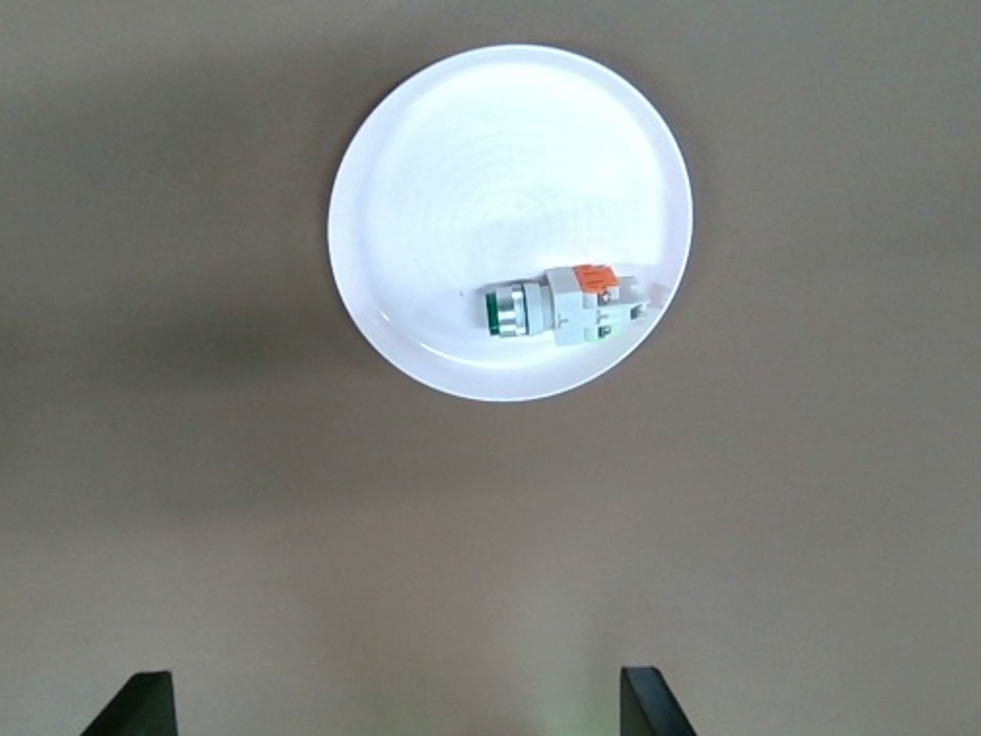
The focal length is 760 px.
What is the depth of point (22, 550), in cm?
50.6
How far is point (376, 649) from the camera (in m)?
0.552
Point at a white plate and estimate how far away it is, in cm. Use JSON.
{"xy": [514, 162], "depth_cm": 37.7}
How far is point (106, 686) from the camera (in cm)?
57.3
